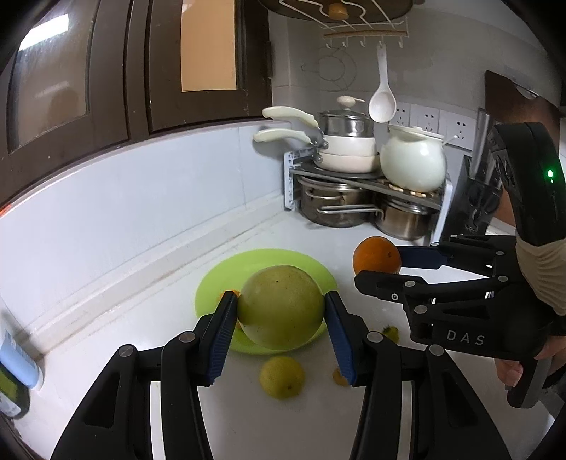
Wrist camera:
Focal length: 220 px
need distance the big green round fruit seen at [279, 300] to the dish rack seen at [297, 162]
Reply in plain English.
Answer: The distance from the big green round fruit seen at [279, 300] to the dish rack seen at [297, 162] is 20 inches.
What's the distance from my viewpoint to the dish rack seen at [297, 162]? Reply in plain English.
Answer: The distance from the camera to the dish rack seen at [297, 162] comes out to 22 inches.
How wide must the gripper open to fit around the big green round fruit seen at [279, 300]? Reply in plain English.
Answer: The real width of the big green round fruit seen at [279, 300] is roughly 2 inches.
